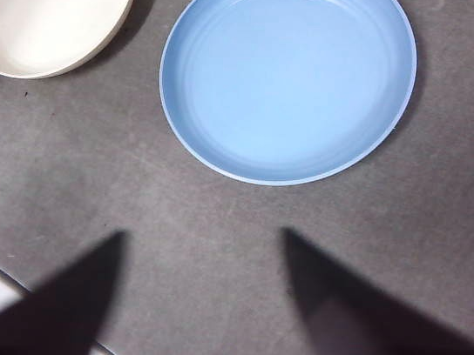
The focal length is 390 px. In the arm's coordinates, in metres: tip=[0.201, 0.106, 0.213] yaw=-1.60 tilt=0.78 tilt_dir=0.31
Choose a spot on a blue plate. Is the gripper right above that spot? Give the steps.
Blue plate: at (289, 67)
Where the gripper would land: (280, 272)
Offset right in the image ≈ 0.019 m
Offset up in the image ≈ 0.167 m
Image right, in the arm's axes = (cos(yaw), sin(yaw)) = (cos(-1.60), sin(-1.60)) = (-0.029, -1.000)
Image up, in the arm's axes = (-sin(yaw), cos(yaw)) = (1.000, -0.029)
Move = offset right × image right + offset up × image up = 0.019 × (-0.029, -1.000) + 0.167 × (1.000, -0.029) = (0.166, -0.024) m
New position = tip + move = (0.201, 0.106) + (0.166, -0.024) = (0.367, 0.082) m
Distance to move = √(0.166² + (-0.024)²) = 0.168 m
Lined up (within 0.02 m)? 0.168 ≥ 0.02, so no
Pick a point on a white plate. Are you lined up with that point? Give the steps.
White plate: at (50, 4)
Where the gripper would land: (280, 272)
Offset right in the image ≈ -0.220 m
Offset up in the image ≈ 0.269 m
Image right, in the arm's axes = (cos(yaw), sin(yaw)) = (cos(-1.60), sin(-1.60)) = (-0.029, -1.000)
Image up, in the arm's axes = (-sin(yaw), cos(yaw)) = (1.000, -0.029)
Move = offset right × image right + offset up × image up = -0.220 × (-0.029, -1.000) + 0.269 × (1.000, -0.029) = (0.275, 0.212) m
New position = tip + move = (0.201, 0.106) + (0.275, 0.212) = (0.476, 0.318) m
Distance to move = √(0.275² + 0.212²) = 0.347 m
Lined up (within 0.02 m)? 0.347 ≥ 0.02, so no
